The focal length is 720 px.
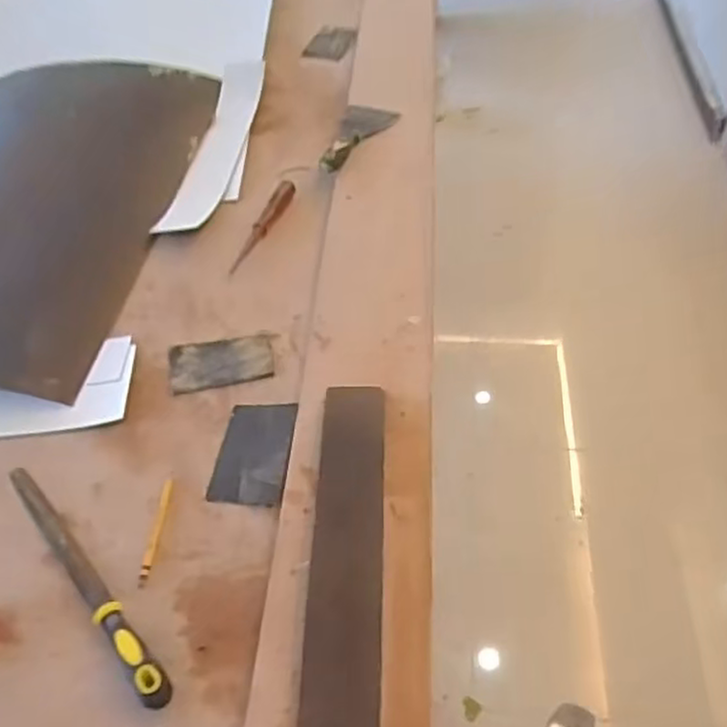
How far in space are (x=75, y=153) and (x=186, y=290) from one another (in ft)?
1.308

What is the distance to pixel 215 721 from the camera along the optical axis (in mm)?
573

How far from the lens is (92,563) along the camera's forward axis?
669 mm

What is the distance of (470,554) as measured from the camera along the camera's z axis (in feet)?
5.735

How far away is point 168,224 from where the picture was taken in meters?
0.999

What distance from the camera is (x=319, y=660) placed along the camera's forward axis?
1.886 ft

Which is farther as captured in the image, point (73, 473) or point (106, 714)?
point (73, 473)

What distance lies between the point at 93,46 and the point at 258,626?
1.273 meters

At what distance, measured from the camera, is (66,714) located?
0.577 m

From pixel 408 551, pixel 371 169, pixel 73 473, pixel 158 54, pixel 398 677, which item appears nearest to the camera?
pixel 398 677

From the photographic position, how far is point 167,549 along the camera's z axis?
68.3 centimetres

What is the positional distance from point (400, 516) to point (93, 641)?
0.946 ft

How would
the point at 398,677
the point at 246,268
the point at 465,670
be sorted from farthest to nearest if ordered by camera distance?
the point at 465,670 → the point at 246,268 → the point at 398,677

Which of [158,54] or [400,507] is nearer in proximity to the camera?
[400,507]

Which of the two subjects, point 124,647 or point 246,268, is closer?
point 124,647

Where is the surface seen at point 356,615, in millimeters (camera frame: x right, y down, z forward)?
(-6, 208, 594)

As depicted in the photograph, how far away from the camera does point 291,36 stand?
142.7 centimetres

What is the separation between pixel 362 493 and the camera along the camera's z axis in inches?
26.29

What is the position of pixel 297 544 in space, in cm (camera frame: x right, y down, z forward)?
(-6.0, 16.5, 65.9)

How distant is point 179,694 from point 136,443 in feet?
0.903

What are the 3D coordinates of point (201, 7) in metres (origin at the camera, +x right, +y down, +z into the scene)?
(-0.342, -0.752, 1.520)

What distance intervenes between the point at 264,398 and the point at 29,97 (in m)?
0.731

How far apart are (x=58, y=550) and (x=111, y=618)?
0.098 meters
